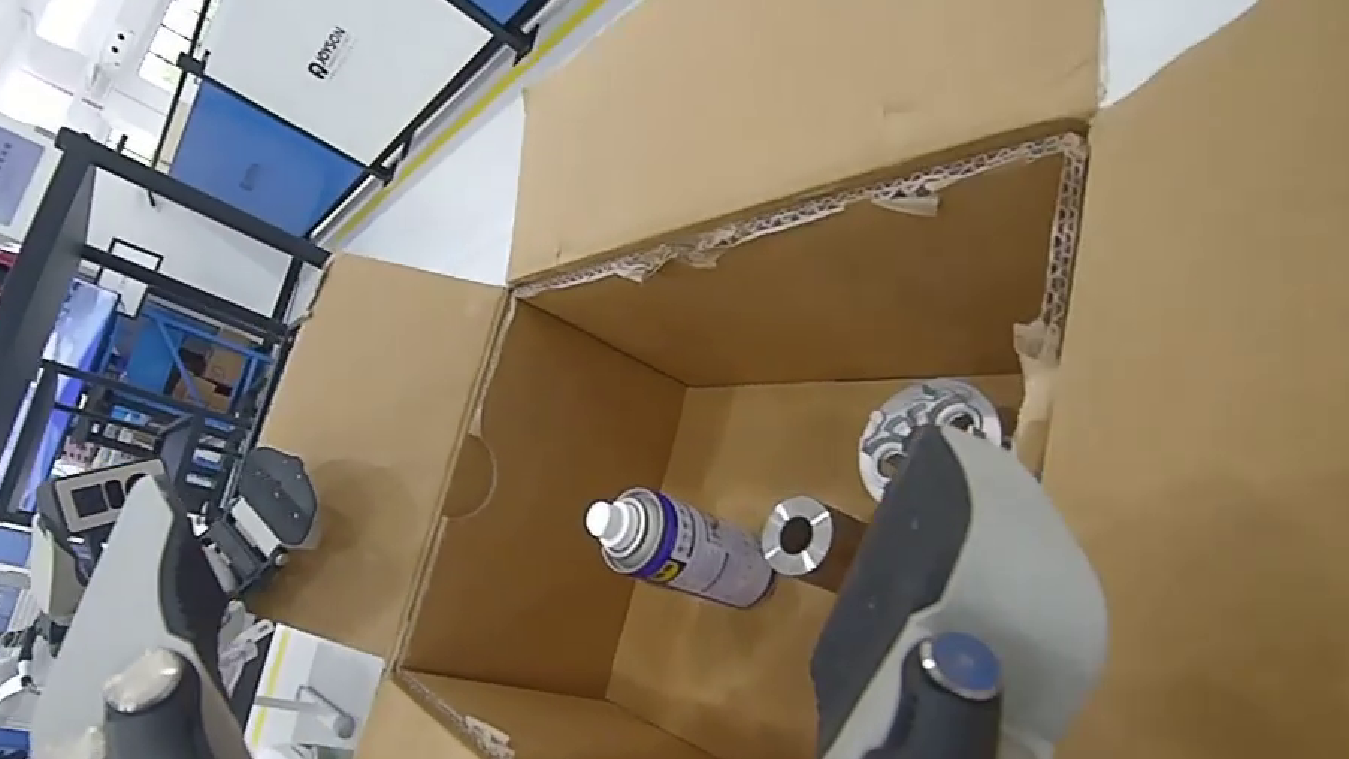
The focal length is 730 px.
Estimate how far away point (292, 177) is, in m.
3.62
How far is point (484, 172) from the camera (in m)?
2.71
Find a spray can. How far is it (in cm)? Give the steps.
Position in the image: (650, 537)
Endpoints: (666, 586), (694, 508)
Apparent span = √((694 - 666)² + (586 - 508)²) = 83 px
True span ≈ 3.9 cm
Distance = focal length · true span / apparent span = 730 · 3.9 / 83 = 34.3 cm
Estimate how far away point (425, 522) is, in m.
0.41
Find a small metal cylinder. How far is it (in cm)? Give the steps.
Position in the image: (808, 543)
Endpoints: (791, 578), (827, 505)
Apparent span = √((827 - 791)² + (578 - 505)²) = 81 px
True span ≈ 3.6 cm
Distance = focal length · true span / apparent span = 730 · 3.6 / 81 = 32.4 cm
